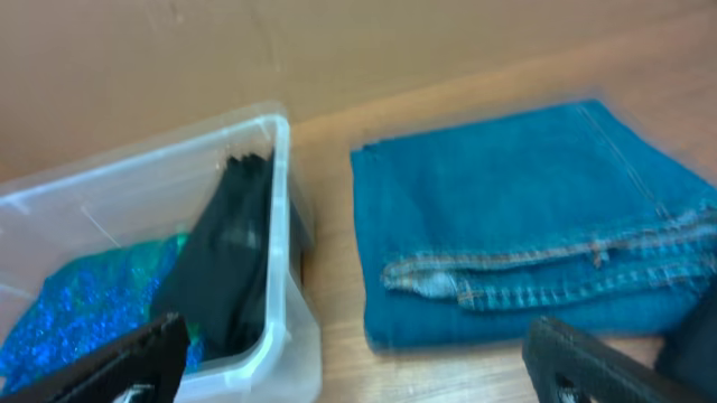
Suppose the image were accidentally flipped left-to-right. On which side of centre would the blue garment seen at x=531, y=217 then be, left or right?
Left
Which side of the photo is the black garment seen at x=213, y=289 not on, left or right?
Right
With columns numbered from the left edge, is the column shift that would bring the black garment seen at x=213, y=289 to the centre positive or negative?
Positive
